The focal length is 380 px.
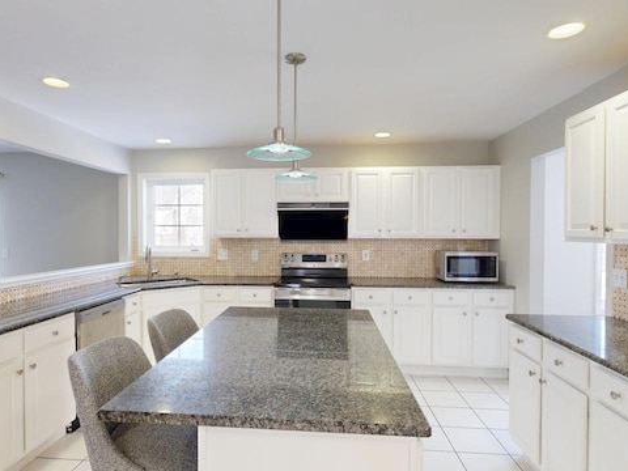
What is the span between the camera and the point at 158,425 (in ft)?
4.51

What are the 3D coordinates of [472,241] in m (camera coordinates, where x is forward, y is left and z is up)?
(4.29, -1.75, -0.07)

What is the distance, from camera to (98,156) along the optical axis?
147 inches

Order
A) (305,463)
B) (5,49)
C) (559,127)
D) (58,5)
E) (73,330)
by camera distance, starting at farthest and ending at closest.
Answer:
1. (559,127)
2. (73,330)
3. (5,49)
4. (58,5)
5. (305,463)

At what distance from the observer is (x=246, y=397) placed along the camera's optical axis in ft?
3.70

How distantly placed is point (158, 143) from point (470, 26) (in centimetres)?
329

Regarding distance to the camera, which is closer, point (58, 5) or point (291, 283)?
point (58, 5)

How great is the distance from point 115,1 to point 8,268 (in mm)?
4255

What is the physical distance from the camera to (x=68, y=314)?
2447 millimetres

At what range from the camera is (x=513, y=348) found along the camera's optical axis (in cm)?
238

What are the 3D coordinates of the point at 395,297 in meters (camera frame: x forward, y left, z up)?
(3.78, -0.80, -0.62)

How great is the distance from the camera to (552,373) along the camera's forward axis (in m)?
1.98

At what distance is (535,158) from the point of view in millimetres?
3346

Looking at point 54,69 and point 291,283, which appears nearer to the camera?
point 54,69

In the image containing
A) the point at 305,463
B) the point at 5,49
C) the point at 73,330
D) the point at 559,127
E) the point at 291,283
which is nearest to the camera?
the point at 305,463

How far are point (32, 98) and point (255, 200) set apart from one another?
2.13 meters

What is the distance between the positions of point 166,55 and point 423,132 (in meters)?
2.57

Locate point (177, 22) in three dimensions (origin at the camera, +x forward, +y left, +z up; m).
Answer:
(1.72, 0.64, 1.00)

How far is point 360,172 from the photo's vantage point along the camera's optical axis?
403cm

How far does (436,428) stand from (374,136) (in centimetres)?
267

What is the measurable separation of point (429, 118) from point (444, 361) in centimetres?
231

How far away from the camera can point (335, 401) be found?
1.11 meters

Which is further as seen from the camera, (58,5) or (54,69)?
(54,69)
